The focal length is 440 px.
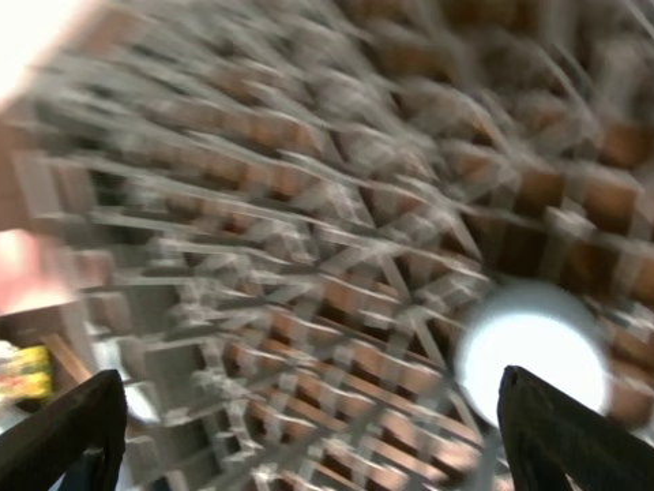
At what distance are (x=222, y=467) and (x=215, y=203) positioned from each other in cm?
22.4

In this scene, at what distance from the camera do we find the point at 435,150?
1.017 ft

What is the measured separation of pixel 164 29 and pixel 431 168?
272 millimetres

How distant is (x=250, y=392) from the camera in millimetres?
371

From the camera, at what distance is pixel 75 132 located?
416 mm

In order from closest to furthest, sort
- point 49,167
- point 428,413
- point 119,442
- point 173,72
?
point 119,442 < point 428,413 < point 49,167 < point 173,72

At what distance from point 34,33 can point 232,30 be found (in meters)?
0.259

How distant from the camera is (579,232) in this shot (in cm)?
27.7

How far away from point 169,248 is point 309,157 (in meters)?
0.162

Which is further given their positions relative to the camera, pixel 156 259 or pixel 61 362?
pixel 61 362

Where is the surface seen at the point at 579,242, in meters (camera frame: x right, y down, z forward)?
(0.157, -0.002, 0.277)

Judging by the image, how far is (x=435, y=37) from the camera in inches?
12.26

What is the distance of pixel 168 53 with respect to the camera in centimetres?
41.3

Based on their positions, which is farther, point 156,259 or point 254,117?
point 156,259

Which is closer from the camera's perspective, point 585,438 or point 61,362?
point 585,438

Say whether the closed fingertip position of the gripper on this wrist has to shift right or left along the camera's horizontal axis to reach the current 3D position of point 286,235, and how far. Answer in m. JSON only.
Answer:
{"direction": "left", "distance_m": 0.030}

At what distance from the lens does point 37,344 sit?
1.628 ft

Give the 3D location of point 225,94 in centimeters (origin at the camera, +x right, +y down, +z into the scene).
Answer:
(-9.1, -13.4, 39.1)

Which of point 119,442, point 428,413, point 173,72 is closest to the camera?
point 119,442

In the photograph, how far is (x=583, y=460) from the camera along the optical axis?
0.072m

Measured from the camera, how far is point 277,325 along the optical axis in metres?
0.363

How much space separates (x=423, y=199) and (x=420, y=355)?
0.357 feet

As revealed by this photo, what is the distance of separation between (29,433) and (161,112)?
1.335 feet

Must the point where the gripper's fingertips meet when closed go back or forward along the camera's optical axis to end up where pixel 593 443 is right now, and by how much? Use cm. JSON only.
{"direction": "back", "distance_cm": 2.6}

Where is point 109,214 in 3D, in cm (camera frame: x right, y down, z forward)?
(-20.1, -2.8, 40.3)

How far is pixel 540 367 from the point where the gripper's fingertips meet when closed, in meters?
0.134

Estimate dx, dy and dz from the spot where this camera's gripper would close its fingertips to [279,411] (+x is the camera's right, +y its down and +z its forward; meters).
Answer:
(-0.036, 0.100, 0.263)
